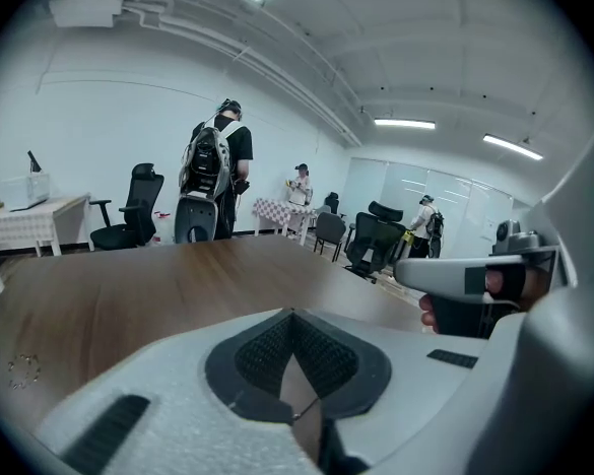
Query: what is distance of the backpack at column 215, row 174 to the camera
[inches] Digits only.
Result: 34.3
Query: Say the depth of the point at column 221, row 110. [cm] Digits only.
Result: 88.9
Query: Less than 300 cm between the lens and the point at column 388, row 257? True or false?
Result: True
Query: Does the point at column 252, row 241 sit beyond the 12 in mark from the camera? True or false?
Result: True
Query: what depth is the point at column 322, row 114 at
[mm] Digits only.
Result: 2518
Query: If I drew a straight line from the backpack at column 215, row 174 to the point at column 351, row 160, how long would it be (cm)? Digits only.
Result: 427.8
